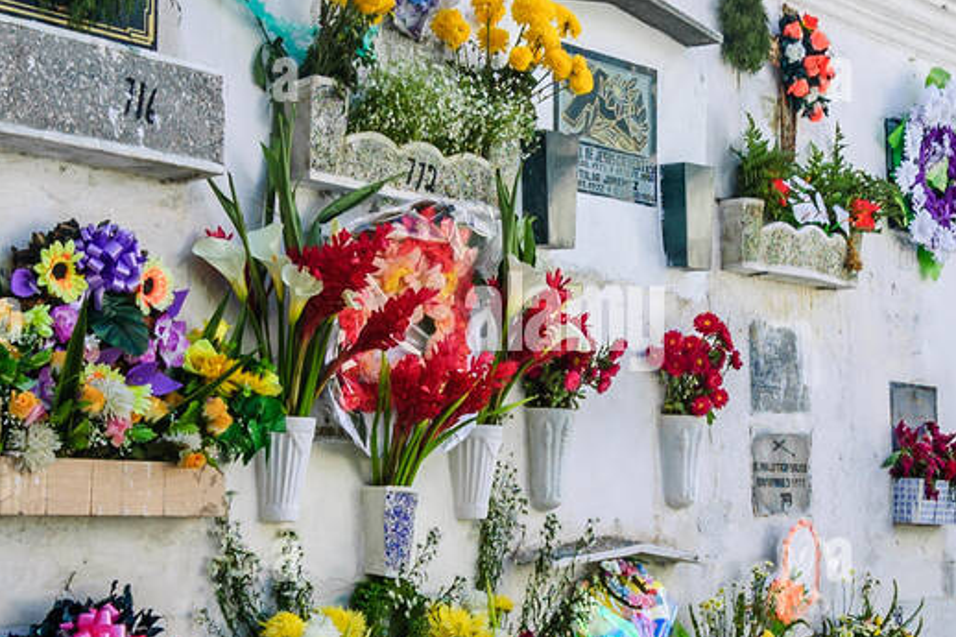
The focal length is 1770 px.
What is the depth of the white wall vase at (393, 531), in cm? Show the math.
Edges: (390, 485), (387, 578)
Real span: about 24.0 cm
Span in the image = sqrt((390 - 387)^2 + (578 - 485)^2) = 93 px
Depth = focal length * real span / span in the image = 1770 * 24.0 / 93 = 456.8 cm
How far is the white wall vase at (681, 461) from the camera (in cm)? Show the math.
Edges: (681, 414), (681, 509)
Real span: about 30.3 cm
Span in the image = 509 - 414 = 95 px
Depth = focal length * real span / span in the image = 1770 * 30.3 / 95 = 564.5 cm
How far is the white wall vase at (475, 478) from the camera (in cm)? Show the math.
Edges: (479, 423), (463, 521)
Real span: about 27.4 cm
Span in the image = sqrt((479 - 463)^2 + (521 - 423)^2) = 99 px
Depth = focal length * real span / span in the image = 1770 * 27.4 / 99 = 489.9 cm
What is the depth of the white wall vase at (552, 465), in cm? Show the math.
Edges: (550, 407), (544, 511)
Real span: about 30.0 cm
Span in the image = sqrt((550 - 544)^2 + (511 - 407)^2) = 104 px
Depth = focal length * real span / span in the image = 1770 * 30.0 / 104 = 510.6 cm
